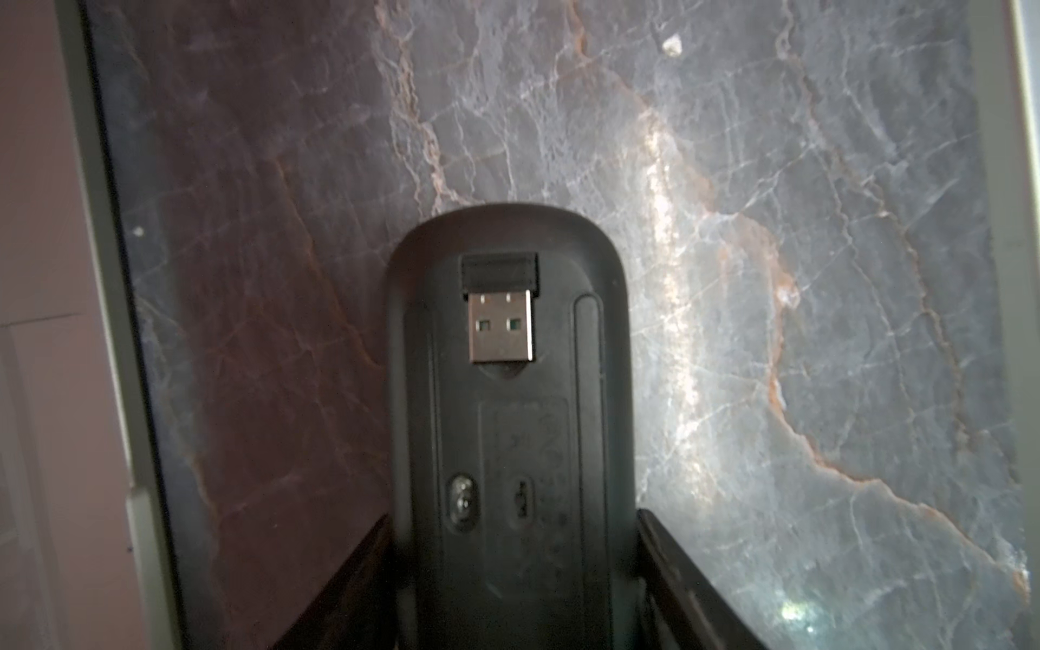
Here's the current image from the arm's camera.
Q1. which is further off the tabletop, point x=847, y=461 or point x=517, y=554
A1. Point x=517, y=554.

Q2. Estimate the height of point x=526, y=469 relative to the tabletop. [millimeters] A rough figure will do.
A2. 26 mm.

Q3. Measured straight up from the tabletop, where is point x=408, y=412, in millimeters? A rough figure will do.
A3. 23 mm.

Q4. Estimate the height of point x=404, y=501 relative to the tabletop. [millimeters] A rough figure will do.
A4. 24 mm.

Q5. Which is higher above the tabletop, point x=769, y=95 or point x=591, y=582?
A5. Point x=591, y=582.

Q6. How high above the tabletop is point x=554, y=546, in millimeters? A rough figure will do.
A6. 26 mm.

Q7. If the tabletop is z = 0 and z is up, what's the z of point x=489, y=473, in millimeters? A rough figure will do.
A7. 25 mm.

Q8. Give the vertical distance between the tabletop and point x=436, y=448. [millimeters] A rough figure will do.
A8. 24 mm.

